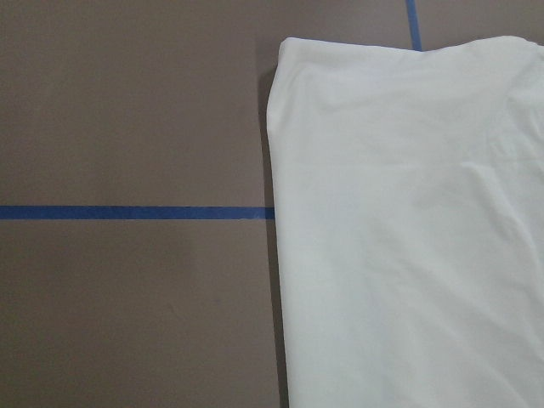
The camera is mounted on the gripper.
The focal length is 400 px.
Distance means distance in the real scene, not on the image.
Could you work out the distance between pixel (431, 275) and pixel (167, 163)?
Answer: 233 millimeters
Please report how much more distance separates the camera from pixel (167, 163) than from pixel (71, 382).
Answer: 48 millimeters
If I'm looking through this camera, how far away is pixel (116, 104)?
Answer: 316 millimeters
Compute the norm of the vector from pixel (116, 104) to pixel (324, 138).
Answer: 172 millimeters
